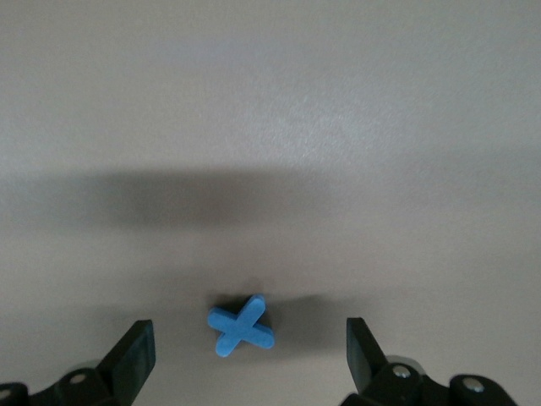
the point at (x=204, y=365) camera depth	18 cm
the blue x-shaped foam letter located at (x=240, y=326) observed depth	17 cm
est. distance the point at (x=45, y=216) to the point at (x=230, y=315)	11 cm
